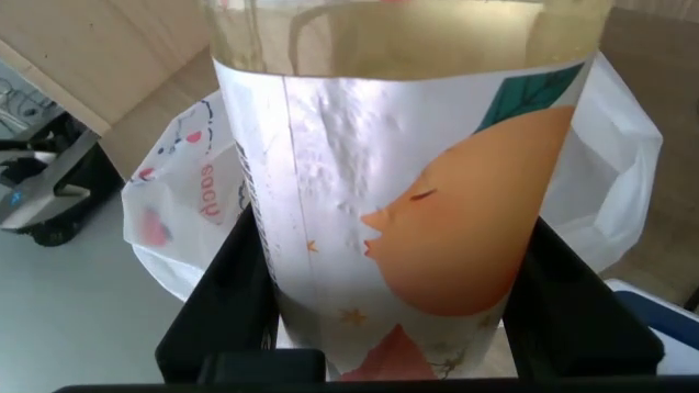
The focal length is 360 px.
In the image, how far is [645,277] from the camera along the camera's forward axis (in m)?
0.226

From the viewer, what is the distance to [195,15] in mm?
507

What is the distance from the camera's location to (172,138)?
0.237 meters

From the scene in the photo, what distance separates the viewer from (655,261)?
0.751 ft

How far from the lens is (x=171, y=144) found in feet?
0.777

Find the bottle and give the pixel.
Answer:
[405,208]

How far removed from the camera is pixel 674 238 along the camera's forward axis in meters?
0.234

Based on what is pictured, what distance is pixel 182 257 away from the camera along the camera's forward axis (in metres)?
0.216

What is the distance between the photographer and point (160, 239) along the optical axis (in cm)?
23.0

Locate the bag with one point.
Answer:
[179, 208]
